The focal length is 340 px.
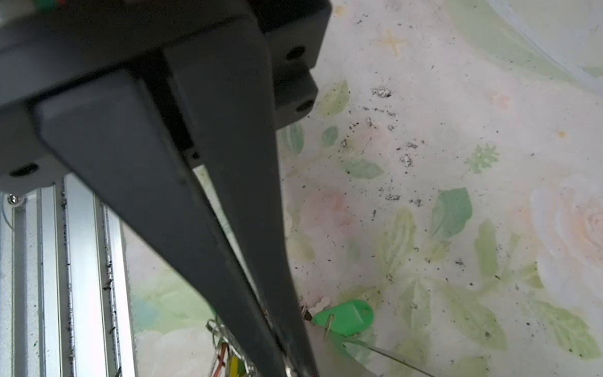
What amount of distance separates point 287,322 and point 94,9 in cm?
7.0

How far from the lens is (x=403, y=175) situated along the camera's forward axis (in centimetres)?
29.9

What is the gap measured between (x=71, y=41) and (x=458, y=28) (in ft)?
1.290

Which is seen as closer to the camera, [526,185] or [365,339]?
[365,339]

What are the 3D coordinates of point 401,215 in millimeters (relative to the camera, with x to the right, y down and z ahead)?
(83, 23, 284)

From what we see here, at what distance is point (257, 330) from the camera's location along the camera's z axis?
77mm

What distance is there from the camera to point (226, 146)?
0.239 ft

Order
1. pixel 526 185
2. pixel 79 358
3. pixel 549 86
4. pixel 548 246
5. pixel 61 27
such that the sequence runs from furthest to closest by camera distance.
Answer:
1. pixel 549 86
2. pixel 526 185
3. pixel 548 246
4. pixel 79 358
5. pixel 61 27

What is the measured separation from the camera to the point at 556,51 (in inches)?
14.44

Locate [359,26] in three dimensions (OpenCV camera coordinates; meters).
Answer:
(0.059, -0.152, 0.369)

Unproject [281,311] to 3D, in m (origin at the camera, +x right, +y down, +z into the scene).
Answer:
(-0.005, 0.028, 0.079)

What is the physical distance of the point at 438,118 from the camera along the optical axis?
12.84 inches

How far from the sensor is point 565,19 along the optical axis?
0.386 m

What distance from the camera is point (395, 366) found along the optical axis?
23.6 cm

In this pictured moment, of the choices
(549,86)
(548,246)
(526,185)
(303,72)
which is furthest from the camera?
(549,86)

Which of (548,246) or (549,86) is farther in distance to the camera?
(549,86)

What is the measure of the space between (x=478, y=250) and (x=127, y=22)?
0.282 metres

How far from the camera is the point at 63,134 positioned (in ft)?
0.208

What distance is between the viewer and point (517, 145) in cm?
31.8

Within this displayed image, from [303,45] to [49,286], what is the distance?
26.2 cm

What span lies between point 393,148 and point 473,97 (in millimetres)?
100

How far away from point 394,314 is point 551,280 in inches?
5.17

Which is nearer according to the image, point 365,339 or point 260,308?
point 260,308
